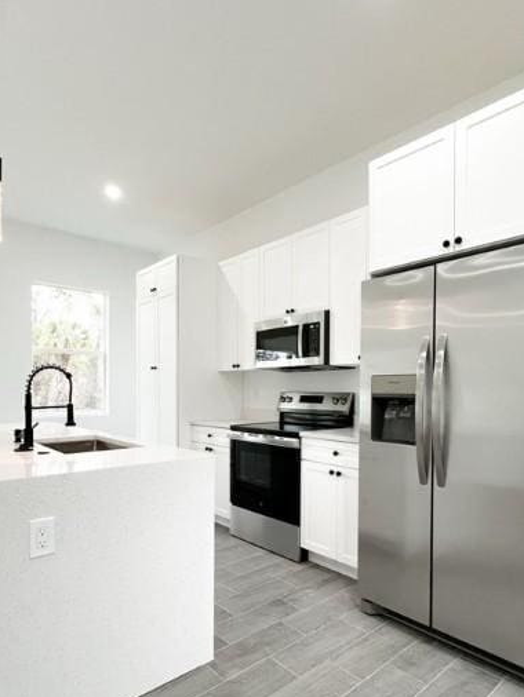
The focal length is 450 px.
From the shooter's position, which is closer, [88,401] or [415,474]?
[415,474]

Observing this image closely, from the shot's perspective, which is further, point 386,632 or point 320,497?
point 320,497

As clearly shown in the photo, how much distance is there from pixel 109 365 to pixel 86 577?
4.63 meters

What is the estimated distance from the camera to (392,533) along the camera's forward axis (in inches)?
90.9

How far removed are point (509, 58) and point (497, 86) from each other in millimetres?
241

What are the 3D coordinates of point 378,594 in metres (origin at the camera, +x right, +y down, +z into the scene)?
(0.63, 1.35, 2.33)

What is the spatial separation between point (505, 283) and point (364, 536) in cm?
147

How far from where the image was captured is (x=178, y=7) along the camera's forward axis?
238 cm

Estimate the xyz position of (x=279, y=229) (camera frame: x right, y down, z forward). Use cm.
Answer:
(16, -114, 457)

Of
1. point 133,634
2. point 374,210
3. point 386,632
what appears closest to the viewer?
point 133,634

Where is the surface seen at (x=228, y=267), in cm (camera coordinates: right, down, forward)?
(-34, -77, 450)

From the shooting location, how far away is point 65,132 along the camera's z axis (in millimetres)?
3443

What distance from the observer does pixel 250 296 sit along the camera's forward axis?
165 inches

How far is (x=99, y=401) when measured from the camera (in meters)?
5.88

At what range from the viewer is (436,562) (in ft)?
6.96

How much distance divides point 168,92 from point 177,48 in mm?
392

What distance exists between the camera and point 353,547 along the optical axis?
8.96ft

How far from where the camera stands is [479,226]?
85.2 inches

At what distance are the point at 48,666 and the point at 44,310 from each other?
188 inches

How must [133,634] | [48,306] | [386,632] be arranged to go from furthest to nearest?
[48,306] > [386,632] > [133,634]

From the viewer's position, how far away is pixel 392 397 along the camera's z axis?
2.38 m

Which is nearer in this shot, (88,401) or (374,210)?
(374,210)

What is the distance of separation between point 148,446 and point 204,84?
2.26 meters
